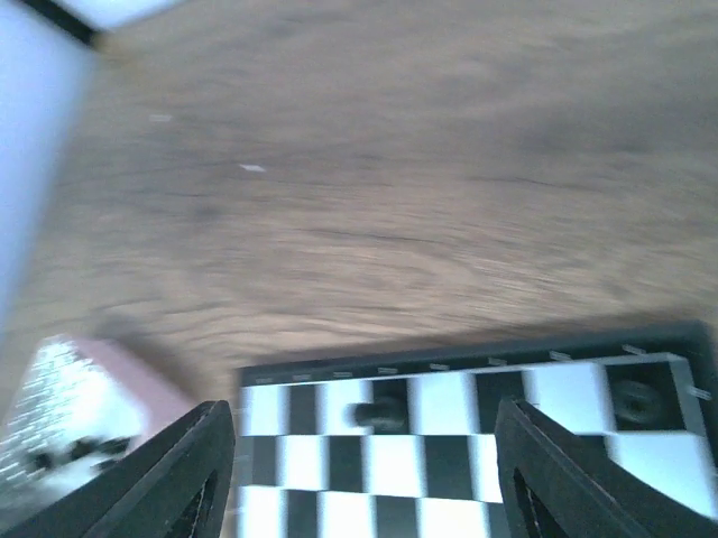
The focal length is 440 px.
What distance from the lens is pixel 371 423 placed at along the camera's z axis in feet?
0.843

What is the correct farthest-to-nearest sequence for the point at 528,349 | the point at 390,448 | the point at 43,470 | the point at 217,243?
the point at 43,470, the point at 217,243, the point at 390,448, the point at 528,349

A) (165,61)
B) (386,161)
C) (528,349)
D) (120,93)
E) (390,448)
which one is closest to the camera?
(528,349)

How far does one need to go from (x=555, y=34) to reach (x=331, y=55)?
0.184 metres

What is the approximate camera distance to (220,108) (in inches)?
17.43

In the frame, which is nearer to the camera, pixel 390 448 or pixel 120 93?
pixel 390 448

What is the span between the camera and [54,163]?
0.657 m

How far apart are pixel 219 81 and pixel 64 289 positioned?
0.298 m

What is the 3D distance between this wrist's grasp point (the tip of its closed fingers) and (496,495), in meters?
0.157

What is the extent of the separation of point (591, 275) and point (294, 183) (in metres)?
0.231

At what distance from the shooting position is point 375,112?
33.9 centimetres

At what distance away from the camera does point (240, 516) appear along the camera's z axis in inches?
11.29

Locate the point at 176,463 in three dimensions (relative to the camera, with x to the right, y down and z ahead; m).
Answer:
(-0.030, 0.032, 0.072)

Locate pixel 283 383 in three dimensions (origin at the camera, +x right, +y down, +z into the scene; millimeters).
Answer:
(-50, 78, 296)

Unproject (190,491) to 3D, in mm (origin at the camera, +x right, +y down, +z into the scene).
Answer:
(-30, 40, 78)

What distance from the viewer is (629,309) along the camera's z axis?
8.70 inches

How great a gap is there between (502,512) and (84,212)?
542 millimetres

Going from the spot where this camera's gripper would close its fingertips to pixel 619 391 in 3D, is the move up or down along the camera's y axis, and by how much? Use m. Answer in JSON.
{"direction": "down", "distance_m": 0.022}

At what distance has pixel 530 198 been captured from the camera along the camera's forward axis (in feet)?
0.857

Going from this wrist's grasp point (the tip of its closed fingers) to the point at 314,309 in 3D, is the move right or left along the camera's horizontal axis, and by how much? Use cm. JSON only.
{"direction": "left", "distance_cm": 3.2}

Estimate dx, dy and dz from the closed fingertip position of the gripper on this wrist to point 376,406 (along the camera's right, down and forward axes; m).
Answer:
(0.010, 0.047, 0.163)

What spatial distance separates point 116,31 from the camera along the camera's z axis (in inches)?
24.34

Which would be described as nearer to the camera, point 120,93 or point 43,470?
point 43,470

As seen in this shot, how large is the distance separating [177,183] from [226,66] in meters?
0.134

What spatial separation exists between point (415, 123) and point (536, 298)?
0.153 m

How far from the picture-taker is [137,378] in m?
0.362

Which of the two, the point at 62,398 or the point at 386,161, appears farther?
the point at 62,398
